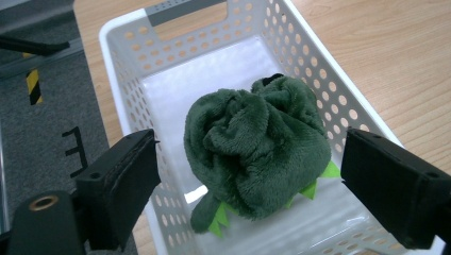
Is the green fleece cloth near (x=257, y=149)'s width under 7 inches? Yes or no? Yes.
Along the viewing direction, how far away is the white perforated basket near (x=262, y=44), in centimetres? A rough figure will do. 28 centimetres.
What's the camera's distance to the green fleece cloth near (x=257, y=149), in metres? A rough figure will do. 0.15 metres.
